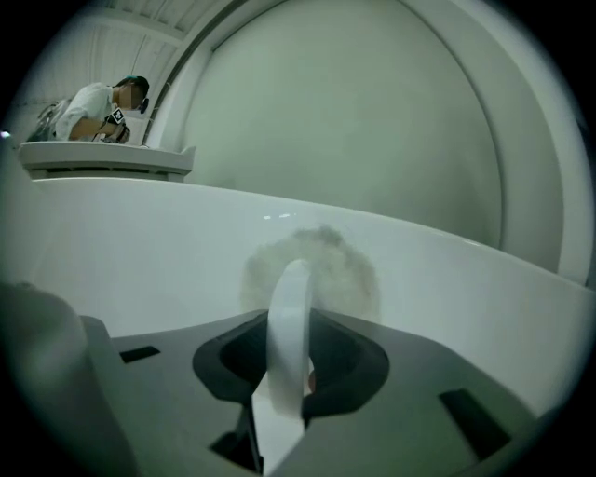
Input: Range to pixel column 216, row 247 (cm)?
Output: Around 13.5 centimetres.
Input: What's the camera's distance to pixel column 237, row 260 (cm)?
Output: Around 13.4 centimetres.
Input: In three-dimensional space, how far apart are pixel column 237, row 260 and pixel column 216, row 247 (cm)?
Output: Around 2.9 centimetres.
